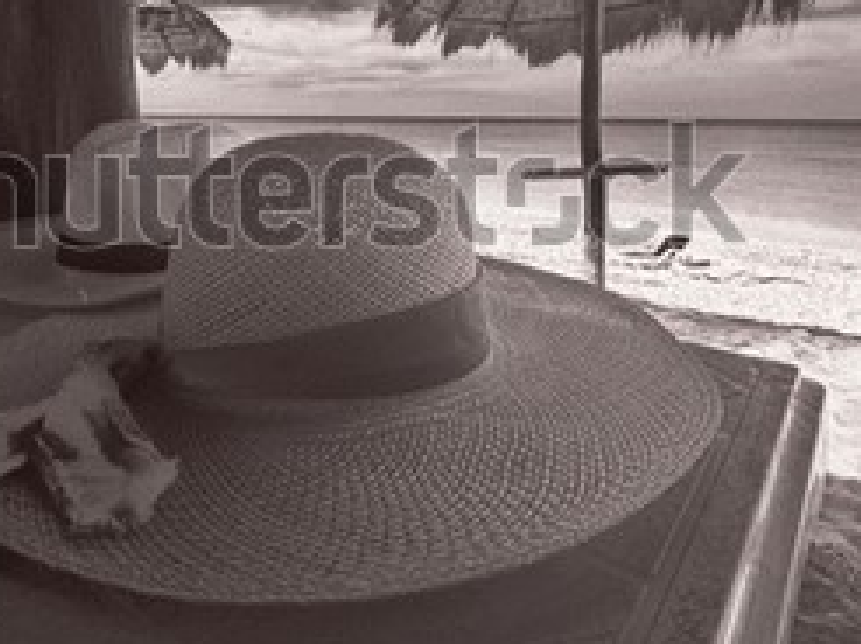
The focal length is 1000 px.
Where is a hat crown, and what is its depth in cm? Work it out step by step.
Location: (313, 239)
Endpoints: (169, 278), (463, 201)
Size in the image = √((463 - 169)² + (278 - 201)²) = 304 px
True size ≈ 16.3 cm
Depth = focal length · true size / size in the image = 1000 · 16.3 / 304 = 53.6 cm
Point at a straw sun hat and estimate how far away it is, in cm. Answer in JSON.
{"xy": [355, 393], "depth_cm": 51.5}
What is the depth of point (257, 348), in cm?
51.8
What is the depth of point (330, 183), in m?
0.549
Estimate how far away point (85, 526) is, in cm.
45.8
